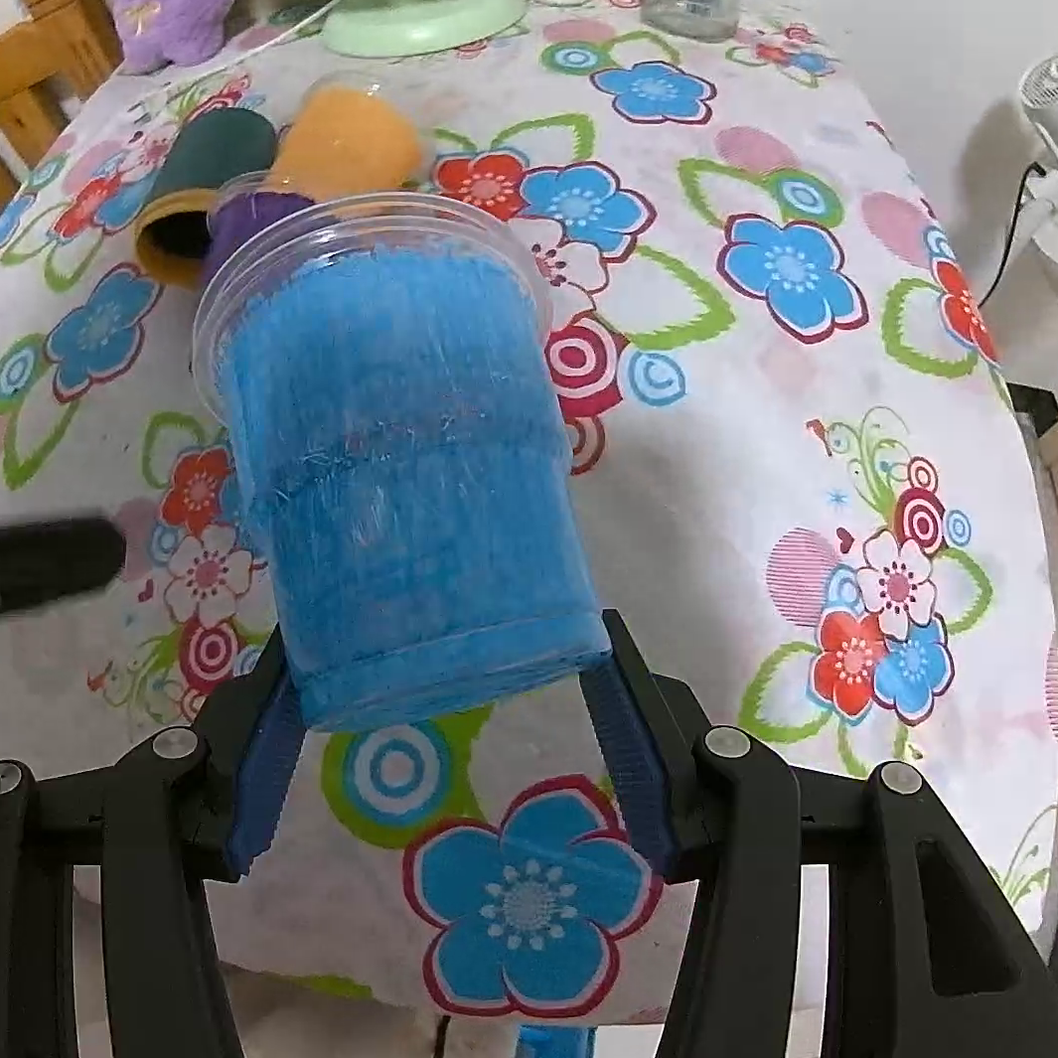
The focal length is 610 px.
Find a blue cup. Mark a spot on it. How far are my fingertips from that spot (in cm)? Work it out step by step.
Where the fingertips would meet: at (454, 638), depth ~ 12.9 cm
Blue cup: at (369, 343), depth ~ 9.2 cm
Ahead = object depth - fingertip depth = 9.2 - 12.9 = -3.7 cm
Right of the fingertips ~ -1.3 cm
Down from the fingertips ~ -5.6 cm
Straight-line distance = sqrt(ahead**2 + right**2 + down**2) = sqrt((-3.7)**2 + (-1.3)**2 + (-5.6)**2) = 6.8 cm
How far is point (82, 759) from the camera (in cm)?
20.4
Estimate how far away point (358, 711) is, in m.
0.087
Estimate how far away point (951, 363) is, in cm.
22.4
